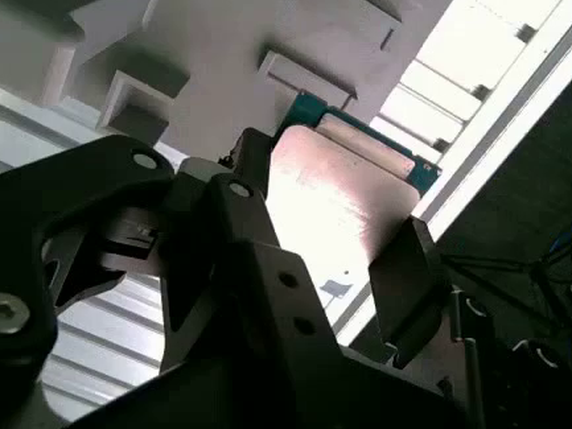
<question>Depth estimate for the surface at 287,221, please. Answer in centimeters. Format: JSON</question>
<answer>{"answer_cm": 15.1}</answer>
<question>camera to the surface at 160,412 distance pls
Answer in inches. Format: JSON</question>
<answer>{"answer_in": 2.6}</answer>
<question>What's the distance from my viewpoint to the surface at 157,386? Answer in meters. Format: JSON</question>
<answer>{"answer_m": 0.070}</answer>
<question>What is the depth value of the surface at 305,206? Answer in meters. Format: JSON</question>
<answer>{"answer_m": 0.148}</answer>
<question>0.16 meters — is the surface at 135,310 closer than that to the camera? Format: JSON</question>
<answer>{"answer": false}</answer>
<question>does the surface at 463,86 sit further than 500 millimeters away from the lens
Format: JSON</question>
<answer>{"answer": false}</answer>
